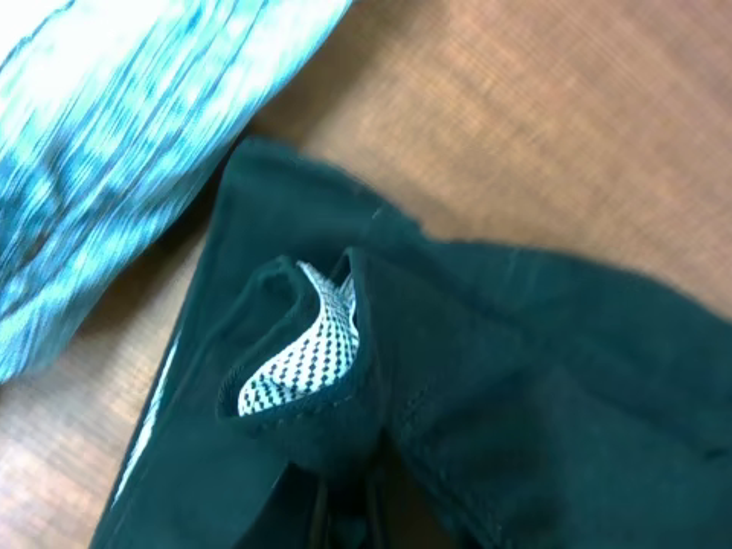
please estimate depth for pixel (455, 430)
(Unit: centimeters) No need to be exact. Somewhere near 17 centimeters.
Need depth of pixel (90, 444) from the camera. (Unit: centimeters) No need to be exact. Its depth is about 13 centimeters.
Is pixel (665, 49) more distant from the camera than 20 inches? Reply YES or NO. NO
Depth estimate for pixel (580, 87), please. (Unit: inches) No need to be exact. 7 inches or so.
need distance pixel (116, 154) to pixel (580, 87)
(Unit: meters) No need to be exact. Around 0.16 meters, point to point.
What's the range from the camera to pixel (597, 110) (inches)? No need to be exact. 7 inches or so.
